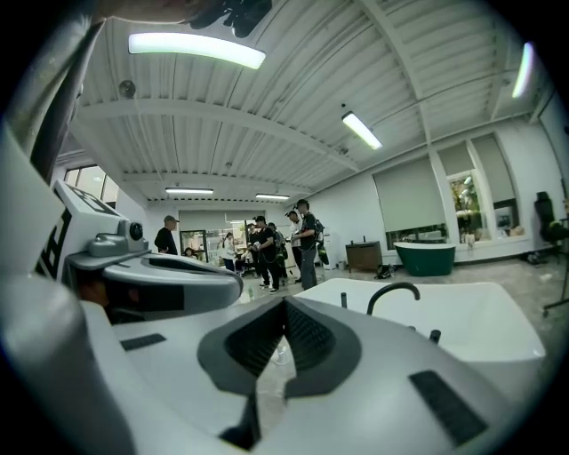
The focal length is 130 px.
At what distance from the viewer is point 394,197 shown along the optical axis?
9.271 ft

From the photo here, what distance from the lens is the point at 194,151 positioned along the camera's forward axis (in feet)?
6.609

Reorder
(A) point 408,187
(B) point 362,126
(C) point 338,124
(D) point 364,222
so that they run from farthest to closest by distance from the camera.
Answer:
1. (D) point 364,222
2. (A) point 408,187
3. (C) point 338,124
4. (B) point 362,126

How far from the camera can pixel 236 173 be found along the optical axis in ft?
10.257

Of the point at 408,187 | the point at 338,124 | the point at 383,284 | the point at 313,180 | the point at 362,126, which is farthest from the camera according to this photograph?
the point at 313,180

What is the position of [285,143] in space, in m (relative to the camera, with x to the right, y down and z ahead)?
(0.008, -1.611, 2.294)

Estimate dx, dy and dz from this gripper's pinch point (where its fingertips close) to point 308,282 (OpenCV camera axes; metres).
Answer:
(0.388, 0.848, 2.052)

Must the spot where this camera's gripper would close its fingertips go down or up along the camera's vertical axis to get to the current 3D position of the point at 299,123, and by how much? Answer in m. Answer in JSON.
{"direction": "up", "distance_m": 1.741}

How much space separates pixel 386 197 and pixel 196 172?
4.765 m

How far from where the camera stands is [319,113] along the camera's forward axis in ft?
5.347

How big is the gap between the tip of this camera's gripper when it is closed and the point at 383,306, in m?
0.963

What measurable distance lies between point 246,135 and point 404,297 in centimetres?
281.3

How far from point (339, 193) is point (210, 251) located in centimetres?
489.4

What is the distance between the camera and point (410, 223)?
256.1cm

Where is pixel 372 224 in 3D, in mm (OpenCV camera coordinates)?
(2387, -118, 3335)

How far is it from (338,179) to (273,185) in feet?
6.458

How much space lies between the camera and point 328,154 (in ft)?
8.028

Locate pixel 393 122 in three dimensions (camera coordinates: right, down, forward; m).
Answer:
(1.968, -1.945, 1.663)

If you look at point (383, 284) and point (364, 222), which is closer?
point (383, 284)

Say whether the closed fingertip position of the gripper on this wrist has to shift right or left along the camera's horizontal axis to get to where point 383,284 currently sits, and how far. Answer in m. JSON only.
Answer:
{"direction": "right", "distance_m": 0.839}

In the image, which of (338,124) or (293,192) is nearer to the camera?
(338,124)

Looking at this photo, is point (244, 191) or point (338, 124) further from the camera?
point (244, 191)

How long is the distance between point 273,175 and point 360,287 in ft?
10.839

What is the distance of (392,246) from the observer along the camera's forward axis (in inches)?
116.29

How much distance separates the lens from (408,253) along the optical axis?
2025 mm

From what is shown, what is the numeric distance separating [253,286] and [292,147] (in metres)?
3.302

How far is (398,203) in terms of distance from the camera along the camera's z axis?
2.750 m
